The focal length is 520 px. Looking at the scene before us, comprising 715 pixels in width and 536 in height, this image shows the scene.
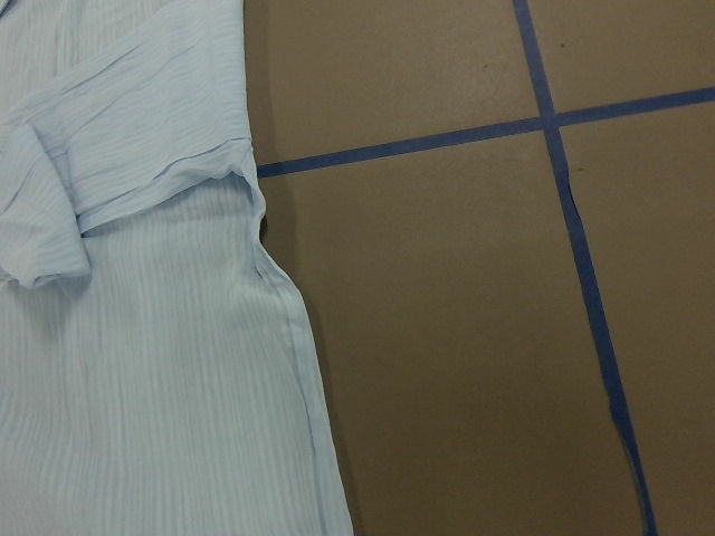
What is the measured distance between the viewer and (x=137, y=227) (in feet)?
1.19

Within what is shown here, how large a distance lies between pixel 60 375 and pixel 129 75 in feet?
0.77

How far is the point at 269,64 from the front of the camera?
1.289 feet

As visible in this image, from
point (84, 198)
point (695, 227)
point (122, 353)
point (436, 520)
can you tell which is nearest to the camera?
point (436, 520)

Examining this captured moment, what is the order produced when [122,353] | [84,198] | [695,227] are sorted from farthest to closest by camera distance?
[84,198] > [122,353] > [695,227]

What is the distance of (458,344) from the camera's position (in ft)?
1.03

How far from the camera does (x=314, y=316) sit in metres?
0.33

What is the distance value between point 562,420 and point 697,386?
0.08 metres

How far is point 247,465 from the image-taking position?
1.014ft

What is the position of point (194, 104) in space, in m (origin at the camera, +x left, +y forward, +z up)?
(0.122, 0.385, 0.121)

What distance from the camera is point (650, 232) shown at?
31.5 centimetres

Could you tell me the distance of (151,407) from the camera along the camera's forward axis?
32.7 cm

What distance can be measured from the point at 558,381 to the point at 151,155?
31.6 centimetres

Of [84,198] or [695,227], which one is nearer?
[695,227]

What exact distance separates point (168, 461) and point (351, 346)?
0.432 ft

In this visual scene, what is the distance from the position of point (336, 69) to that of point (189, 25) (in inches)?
5.26

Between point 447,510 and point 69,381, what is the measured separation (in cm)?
25.2

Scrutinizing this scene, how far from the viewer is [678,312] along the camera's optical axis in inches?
11.81

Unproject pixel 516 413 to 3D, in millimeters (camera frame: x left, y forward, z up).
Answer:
(-91, 298, -85)

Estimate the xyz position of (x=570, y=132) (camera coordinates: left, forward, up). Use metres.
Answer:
(-0.140, 0.341, 0.089)

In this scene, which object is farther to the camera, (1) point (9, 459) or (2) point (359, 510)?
(1) point (9, 459)

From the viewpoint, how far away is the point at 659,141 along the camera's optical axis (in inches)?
13.02

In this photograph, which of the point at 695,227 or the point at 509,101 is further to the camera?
the point at 509,101
